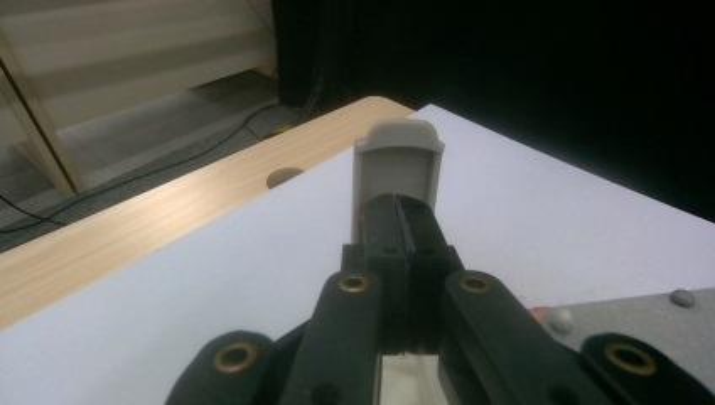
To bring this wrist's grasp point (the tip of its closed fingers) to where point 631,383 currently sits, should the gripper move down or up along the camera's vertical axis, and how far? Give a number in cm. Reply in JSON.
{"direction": "down", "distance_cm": 1.9}

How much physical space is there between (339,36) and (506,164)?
0.981m

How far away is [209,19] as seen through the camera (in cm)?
135.5

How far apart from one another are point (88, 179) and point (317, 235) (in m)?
1.396

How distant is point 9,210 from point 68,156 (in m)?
0.255

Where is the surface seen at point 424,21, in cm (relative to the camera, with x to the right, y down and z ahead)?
(16.9, -46.3, 92.8)

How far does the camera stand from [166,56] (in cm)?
130.3

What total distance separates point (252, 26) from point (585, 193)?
148.3 centimetres

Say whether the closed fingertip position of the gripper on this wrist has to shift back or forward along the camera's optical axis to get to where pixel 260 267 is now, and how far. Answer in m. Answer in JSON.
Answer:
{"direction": "forward", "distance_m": 0.178}

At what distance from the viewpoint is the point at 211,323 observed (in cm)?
25.3

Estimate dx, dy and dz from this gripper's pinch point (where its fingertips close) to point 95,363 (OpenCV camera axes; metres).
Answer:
(-0.174, 0.093, 0.113)

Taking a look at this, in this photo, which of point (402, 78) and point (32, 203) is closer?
point (402, 78)

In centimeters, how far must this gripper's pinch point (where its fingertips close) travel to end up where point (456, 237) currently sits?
23.4

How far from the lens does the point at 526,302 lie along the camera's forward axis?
0.284 metres

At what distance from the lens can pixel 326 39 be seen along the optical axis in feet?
4.217

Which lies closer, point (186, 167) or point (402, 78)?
point (402, 78)

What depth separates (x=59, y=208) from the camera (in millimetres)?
1220

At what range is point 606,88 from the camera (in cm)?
67.6

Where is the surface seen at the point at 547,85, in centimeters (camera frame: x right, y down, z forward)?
(39.0, -24.2, 74.9)

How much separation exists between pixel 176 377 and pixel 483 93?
845 millimetres

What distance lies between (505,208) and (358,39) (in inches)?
38.03

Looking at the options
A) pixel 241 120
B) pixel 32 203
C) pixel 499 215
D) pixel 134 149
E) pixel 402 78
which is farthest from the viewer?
pixel 241 120

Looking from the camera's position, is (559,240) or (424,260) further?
(559,240)

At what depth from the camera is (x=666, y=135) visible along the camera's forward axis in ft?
2.096

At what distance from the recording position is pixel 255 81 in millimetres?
2009

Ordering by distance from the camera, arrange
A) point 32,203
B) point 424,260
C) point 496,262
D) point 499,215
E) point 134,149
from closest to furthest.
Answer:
point 424,260 < point 496,262 < point 499,215 < point 32,203 < point 134,149

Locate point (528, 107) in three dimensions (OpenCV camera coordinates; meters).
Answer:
(0.372, -0.209, 0.794)
